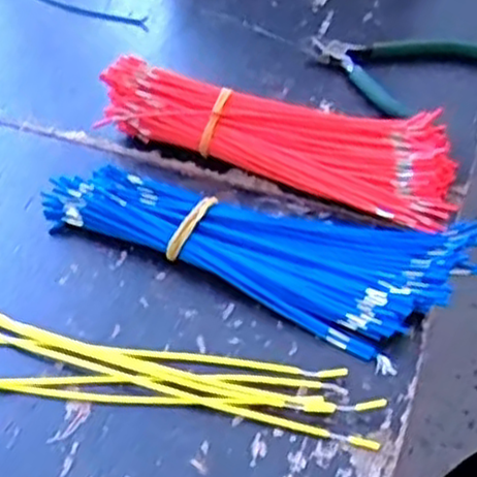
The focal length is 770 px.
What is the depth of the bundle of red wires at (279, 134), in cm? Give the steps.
Endpoints: (104, 111), (457, 175)
Real size ≈ 25.1 cm
Apparent size = √((457 − 104)² + (175 − 111)²) = 359 px
Depth = focal length × real size ÷ apparent size = 770 × 25.1 ÷ 359 = 53.8 cm
